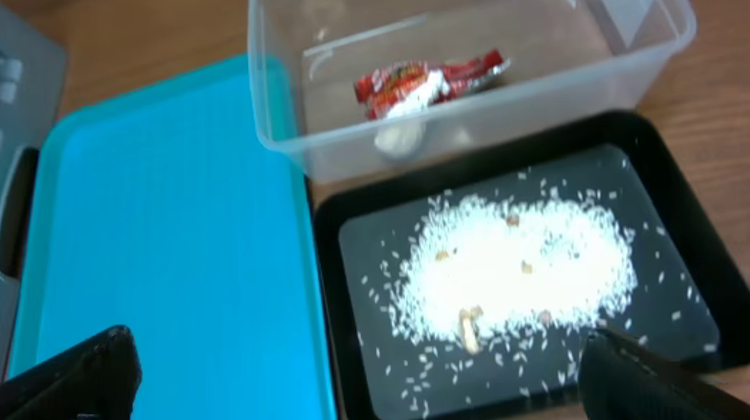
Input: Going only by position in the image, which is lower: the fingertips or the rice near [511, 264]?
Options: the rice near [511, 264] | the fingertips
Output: the fingertips
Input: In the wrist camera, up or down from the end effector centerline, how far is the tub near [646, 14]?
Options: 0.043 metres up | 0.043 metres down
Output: 0.043 metres up
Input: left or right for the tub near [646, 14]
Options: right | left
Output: right
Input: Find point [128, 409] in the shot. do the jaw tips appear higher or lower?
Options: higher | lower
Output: higher
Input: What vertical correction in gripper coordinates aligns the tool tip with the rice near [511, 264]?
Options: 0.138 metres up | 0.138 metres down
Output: 0.138 metres down
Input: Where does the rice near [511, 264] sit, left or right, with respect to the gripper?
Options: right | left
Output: right
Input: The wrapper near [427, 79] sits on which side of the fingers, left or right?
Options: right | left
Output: right
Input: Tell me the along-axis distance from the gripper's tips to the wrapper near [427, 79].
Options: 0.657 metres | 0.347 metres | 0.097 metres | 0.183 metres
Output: 0.347 metres
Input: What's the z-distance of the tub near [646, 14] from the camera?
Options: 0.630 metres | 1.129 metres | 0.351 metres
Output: 0.351 metres
